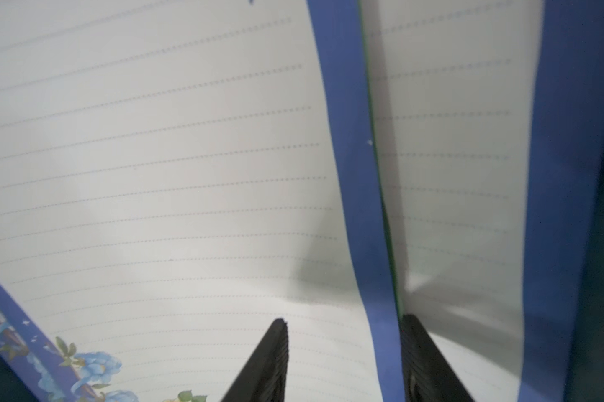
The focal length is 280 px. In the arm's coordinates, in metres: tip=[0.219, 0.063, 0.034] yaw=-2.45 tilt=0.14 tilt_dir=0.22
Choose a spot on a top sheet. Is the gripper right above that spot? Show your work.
Top sheet: pixel (139, 146)
Going straight down, the gripper lands at: (346, 311)
Gap right in the image ≈ -0.065 m
Gap up in the image ≈ 0.056 m
Image right, in the arm's axes = (cos(yaw), sin(yaw)) = (cos(-2.45), sin(-2.45)) = (-0.770, -0.638)
Image up, in the arm's axes = (-sin(yaw), cos(yaw)) = (0.638, -0.770)
Move = gap right × image right + gap up × image up = -0.065 × (-0.770, -0.638) + 0.056 × (0.638, -0.770) = (0.086, -0.002) m
Goal = tip + move = (0.219, 0.063) + (0.086, -0.002) = (0.305, 0.061) m
Length of the move = √(0.086² + (-0.002)²) = 0.086 m
Lined up (within 0.02 m)? 0.086 ≥ 0.02, so no
